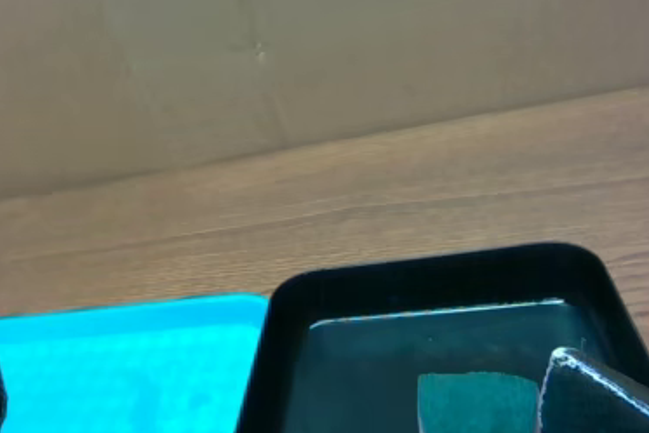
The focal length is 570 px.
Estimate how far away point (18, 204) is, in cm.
75.7
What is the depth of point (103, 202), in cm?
67.9
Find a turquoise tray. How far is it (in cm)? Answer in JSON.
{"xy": [126, 374], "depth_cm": 38.7}
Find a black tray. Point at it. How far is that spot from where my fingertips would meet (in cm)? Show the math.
Where the fingertips would meet: pixel (268, 378), depth ≈ 9.5 cm
Black tray: pixel (373, 324), depth ≈ 35.8 cm
Forward = object depth - fingertip depth = 35.8 - 9.5 = 26.3 cm
Right of the fingertips ≈ 6.6 cm
Down from the fingertips ≈ 6.2 cm
Distance = √(forward² + right² + down²) = √(26.3² + 6.6² + 6.2²) = 27.8 cm
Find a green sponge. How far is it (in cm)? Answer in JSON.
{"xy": [477, 407], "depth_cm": 25.2}
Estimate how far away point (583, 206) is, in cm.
41.0
